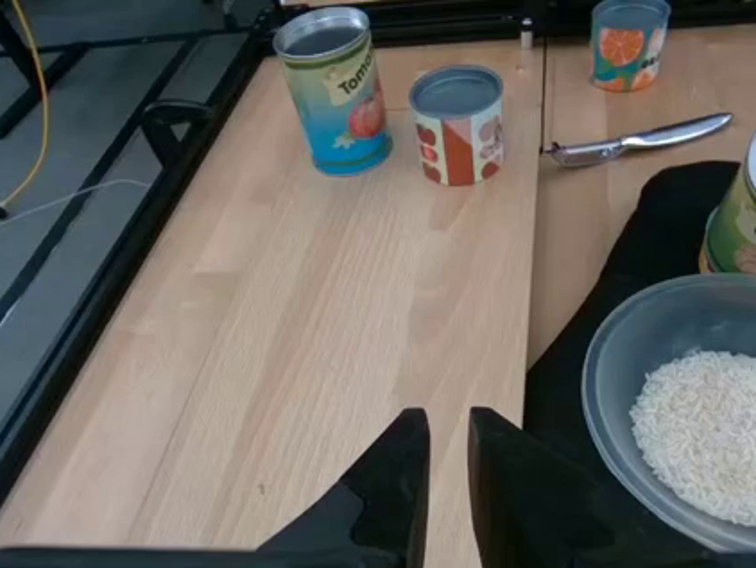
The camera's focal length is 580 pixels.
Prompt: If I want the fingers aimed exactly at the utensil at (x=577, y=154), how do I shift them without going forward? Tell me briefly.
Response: Go 14.2 centimetres right and 2.8 centimetres up.

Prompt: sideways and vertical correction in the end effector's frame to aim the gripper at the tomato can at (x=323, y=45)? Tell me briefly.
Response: Move 5.9 centimetres left and 10.4 centimetres up.

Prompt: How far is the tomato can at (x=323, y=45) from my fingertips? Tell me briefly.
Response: Close to 37.5 centimetres.

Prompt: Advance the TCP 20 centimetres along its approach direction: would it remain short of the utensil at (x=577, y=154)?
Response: yes

